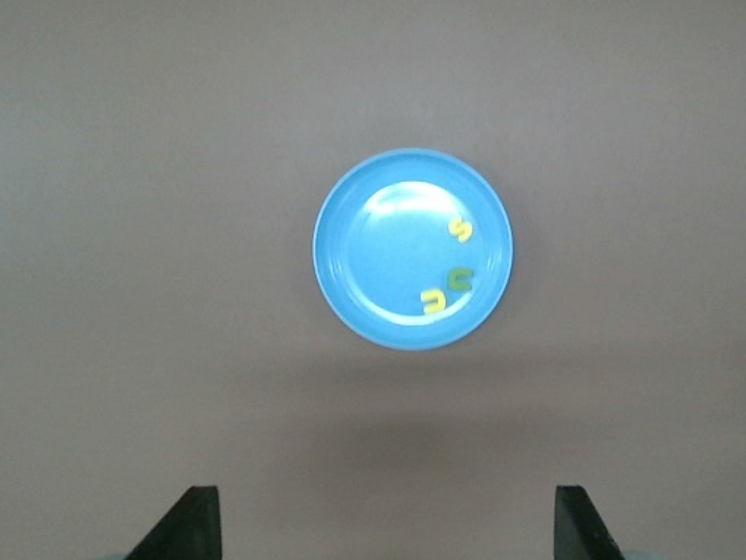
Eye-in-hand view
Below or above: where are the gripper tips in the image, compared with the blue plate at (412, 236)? below
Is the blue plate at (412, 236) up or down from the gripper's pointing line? up
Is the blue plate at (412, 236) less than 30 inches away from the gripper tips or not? yes
